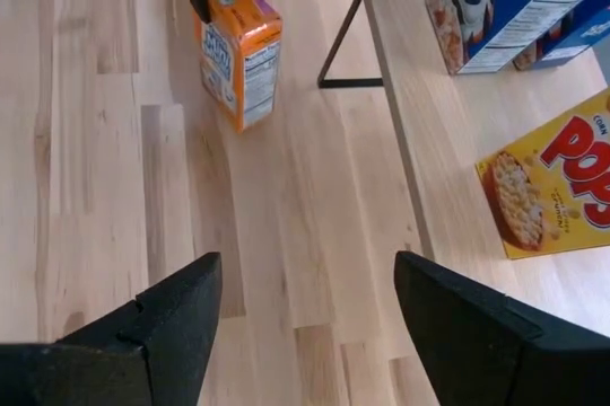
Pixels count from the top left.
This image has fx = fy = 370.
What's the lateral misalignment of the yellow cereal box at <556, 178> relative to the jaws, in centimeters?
Right: 14.6 cm.
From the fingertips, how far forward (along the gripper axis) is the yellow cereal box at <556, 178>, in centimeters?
10.0 cm.
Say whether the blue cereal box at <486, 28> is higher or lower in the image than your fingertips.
Higher.
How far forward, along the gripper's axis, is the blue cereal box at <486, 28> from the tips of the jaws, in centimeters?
17.1 cm.
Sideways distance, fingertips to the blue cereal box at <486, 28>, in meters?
Right: 0.128 m.
